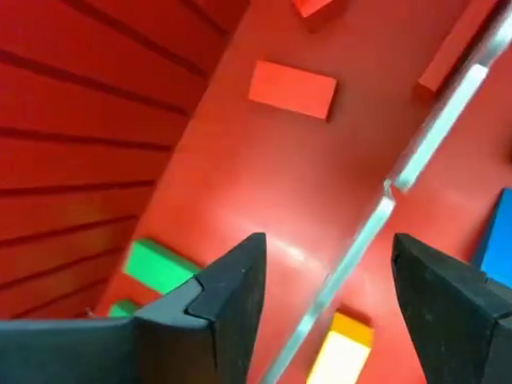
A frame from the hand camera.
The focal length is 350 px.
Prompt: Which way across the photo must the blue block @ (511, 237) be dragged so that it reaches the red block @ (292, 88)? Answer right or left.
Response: Left

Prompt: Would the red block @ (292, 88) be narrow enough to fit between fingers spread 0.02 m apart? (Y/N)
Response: N

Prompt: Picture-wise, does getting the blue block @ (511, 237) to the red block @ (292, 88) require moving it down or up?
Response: Up

